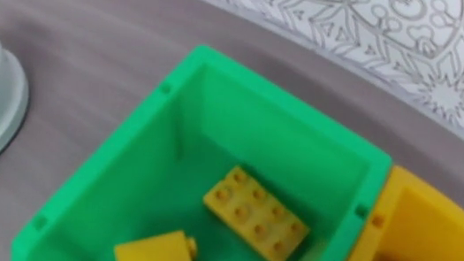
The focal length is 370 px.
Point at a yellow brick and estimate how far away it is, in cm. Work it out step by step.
Position in the image: (239, 201)
Edge pixels: (239, 235), (273, 196)
Span in the image = √((273 − 239)² + (235 − 196)²) = 52 px
Physical span ≈ 3.2 cm
Distance from the camera = focal length × physical span ÷ span in the image = 370 × 3.2 ÷ 52 = 22.8 cm
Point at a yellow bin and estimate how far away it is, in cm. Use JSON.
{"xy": [418, 234], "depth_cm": 17.5}
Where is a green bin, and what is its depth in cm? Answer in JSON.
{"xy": [215, 117], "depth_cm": 22.7}
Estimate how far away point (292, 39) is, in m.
0.34
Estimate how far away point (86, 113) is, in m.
0.27
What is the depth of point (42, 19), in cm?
31.9
